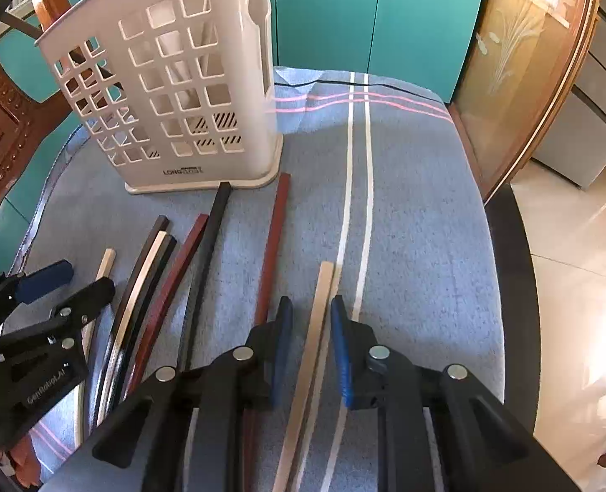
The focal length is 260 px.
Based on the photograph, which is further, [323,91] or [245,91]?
[323,91]

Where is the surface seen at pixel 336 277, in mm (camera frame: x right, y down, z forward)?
(18, 17, 136)

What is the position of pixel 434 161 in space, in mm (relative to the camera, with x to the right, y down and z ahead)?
(96, -62, 163)

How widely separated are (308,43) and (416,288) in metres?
1.193

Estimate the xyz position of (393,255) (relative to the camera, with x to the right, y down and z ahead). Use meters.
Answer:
(0.050, 0.006, 0.137)

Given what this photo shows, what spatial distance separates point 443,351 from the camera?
0.106 meters

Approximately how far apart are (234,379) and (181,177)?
150mm

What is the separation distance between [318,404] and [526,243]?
3.155 feet

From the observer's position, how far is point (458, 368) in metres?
0.063

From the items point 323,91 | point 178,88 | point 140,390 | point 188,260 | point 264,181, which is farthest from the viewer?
point 323,91

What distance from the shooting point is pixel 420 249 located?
13.5cm

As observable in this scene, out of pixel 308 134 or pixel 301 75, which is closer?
pixel 308 134

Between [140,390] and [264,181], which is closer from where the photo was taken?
[140,390]

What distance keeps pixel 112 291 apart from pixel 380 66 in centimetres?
123.8

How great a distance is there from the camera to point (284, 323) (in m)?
0.100

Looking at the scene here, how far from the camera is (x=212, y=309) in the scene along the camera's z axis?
13.0cm

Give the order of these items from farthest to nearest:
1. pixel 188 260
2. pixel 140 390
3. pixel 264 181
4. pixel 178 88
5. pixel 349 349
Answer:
pixel 264 181, pixel 188 260, pixel 178 88, pixel 349 349, pixel 140 390

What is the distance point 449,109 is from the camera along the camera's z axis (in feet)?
3.207

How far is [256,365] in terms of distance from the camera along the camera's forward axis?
0.250ft

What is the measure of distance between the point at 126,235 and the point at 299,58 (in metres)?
1.183

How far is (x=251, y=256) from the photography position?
0.475 feet

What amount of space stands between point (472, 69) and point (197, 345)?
125.9 centimetres

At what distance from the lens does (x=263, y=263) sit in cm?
14.0
